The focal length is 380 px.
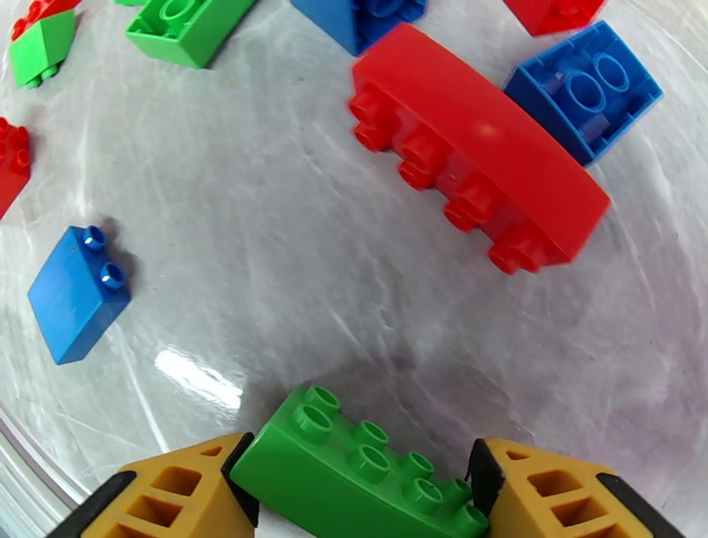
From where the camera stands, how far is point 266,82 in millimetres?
106

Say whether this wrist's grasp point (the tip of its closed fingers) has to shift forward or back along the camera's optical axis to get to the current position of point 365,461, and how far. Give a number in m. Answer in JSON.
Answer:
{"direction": "back", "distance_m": 0.024}

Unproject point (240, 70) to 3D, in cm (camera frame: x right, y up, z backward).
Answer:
(-4.1, 6.8, -10.6)

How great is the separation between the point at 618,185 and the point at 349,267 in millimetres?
92

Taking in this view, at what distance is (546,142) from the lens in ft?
0.229

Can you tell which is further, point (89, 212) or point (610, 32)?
point (89, 212)

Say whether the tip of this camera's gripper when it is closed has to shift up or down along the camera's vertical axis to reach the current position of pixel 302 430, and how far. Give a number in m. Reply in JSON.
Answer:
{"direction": "up", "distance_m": 0.018}

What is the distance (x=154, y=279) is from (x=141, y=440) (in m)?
0.059

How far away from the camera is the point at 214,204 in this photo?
4.13 inches

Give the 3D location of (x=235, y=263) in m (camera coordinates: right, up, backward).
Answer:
(-0.037, 0.003, -0.104)

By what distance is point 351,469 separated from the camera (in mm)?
66

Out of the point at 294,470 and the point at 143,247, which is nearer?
the point at 294,470

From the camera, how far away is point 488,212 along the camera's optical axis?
0.247 feet

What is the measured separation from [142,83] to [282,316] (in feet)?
0.345

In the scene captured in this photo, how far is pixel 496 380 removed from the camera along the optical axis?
99 millimetres

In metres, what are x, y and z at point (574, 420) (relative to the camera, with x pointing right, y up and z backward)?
(0.067, -0.047, -0.097)

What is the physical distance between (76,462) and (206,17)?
0.181m

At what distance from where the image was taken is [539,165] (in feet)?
0.229

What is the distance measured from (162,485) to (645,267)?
0.493 feet

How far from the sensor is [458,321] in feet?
0.329

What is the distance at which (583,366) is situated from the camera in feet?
0.320

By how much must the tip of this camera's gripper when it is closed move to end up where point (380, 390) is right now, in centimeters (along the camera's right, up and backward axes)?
(0.3, 1.6, -1.1)

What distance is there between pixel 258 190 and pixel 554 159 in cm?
7.9

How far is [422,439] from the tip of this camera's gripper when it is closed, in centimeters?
1.8

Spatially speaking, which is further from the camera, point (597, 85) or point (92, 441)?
point (92, 441)
